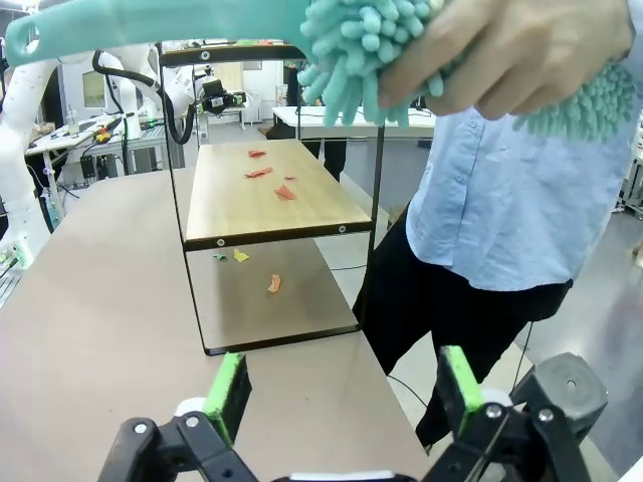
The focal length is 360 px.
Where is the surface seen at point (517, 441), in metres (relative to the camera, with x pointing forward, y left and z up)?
(0.081, -0.056, -0.055)

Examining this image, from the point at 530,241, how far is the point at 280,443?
0.419m

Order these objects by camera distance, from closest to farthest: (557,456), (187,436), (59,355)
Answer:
(557,456) → (187,436) → (59,355)

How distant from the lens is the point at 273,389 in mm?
385

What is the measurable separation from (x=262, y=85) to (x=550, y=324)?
407.7 cm

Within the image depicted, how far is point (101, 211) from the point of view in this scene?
79.1 centimetres

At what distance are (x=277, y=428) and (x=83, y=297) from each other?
1.307 feet

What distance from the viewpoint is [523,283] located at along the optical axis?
19.24 inches

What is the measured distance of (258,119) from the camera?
4482 millimetres

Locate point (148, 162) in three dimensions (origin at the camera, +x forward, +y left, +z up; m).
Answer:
(2.659, 1.408, 0.703)

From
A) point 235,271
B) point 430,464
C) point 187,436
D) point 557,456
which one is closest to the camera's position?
point 557,456

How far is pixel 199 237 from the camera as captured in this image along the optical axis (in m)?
0.349

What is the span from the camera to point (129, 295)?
51.5cm

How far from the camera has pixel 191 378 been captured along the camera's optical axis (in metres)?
0.389

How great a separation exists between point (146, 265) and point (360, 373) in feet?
1.368

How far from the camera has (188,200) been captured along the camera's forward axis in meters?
0.840

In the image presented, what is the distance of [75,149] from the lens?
202.6 cm

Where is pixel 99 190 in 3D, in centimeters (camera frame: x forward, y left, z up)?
(91.8, 65.1, 17.1)

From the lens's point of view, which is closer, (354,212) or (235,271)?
(354,212)

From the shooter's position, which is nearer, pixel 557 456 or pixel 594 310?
pixel 557 456

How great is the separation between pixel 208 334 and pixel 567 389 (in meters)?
1.051

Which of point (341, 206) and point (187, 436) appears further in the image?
point (341, 206)

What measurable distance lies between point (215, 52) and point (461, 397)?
299 mm
